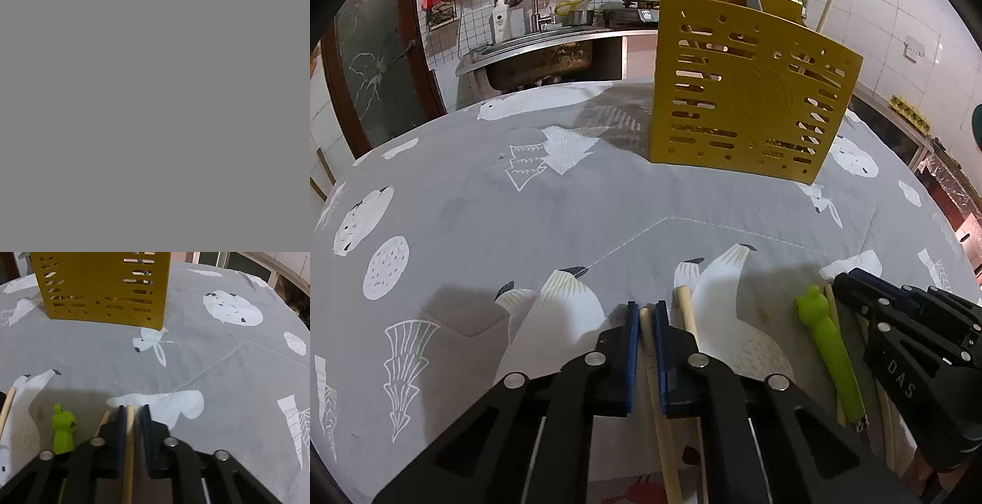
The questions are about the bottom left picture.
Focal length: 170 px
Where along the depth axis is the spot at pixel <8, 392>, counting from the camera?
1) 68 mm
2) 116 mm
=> 2) 116 mm
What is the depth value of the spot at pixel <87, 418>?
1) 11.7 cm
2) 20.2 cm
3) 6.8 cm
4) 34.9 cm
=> 1) 11.7 cm
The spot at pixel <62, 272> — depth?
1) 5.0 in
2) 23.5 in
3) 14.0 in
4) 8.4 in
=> 1) 5.0 in
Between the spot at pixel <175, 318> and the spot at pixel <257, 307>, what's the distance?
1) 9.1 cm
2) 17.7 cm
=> 2) 17.7 cm
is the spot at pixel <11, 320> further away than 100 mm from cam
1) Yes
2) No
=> 1) Yes
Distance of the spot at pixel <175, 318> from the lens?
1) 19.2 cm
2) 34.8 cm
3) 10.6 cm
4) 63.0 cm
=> 1) 19.2 cm
